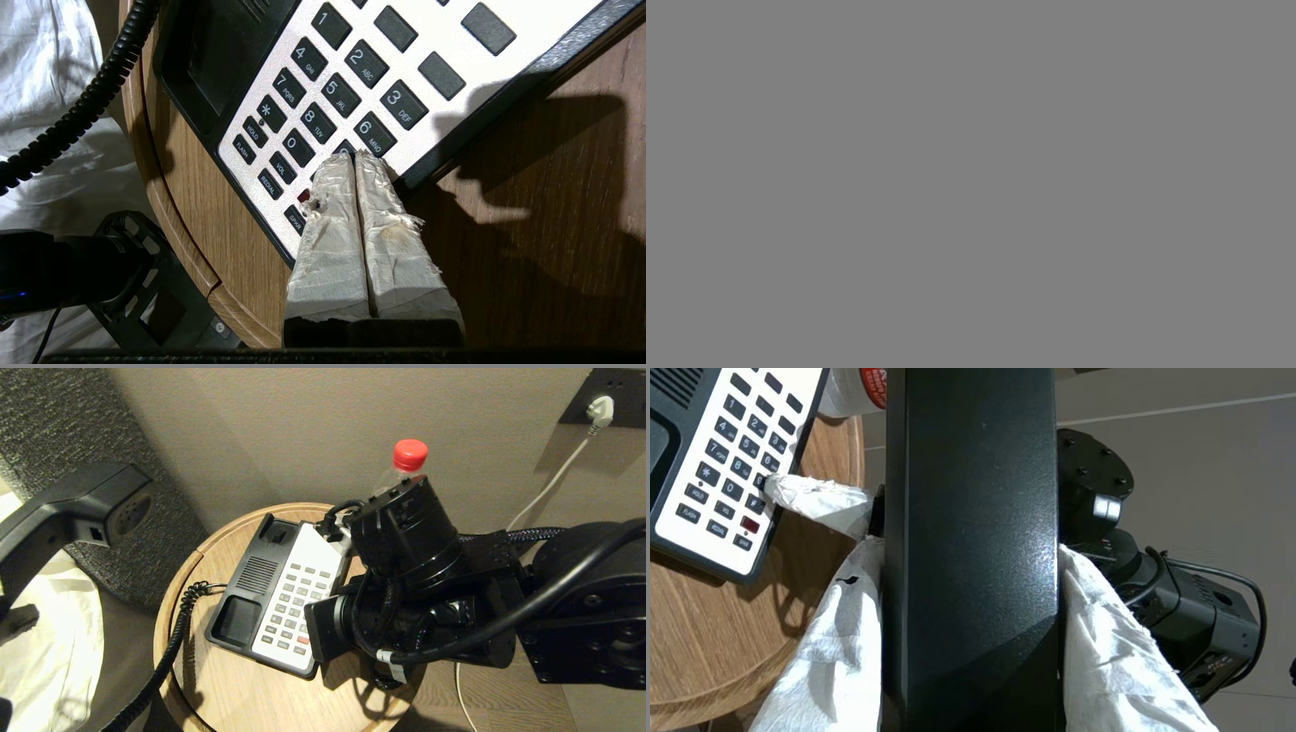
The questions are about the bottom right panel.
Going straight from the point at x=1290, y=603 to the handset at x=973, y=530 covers 922 mm.
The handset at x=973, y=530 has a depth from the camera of 99 mm.
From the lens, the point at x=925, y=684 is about 93 mm away.
